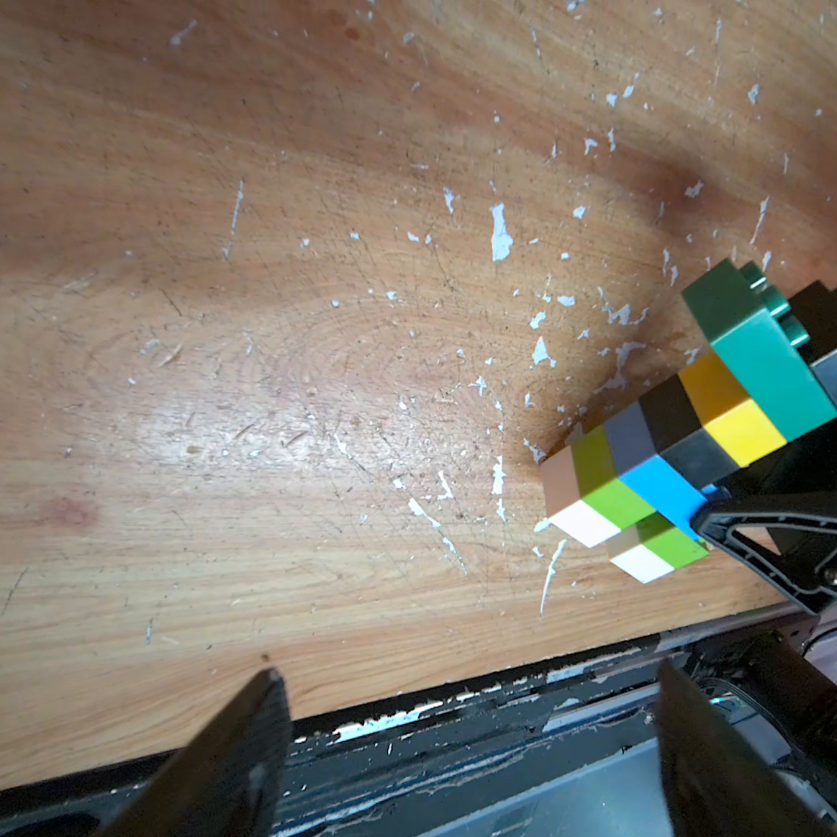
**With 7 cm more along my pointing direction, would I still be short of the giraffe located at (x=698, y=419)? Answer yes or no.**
yes

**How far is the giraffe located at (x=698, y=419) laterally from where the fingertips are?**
right: 9.5 cm

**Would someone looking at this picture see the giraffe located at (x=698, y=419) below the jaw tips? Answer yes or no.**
no

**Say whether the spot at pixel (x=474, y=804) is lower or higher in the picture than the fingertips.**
lower

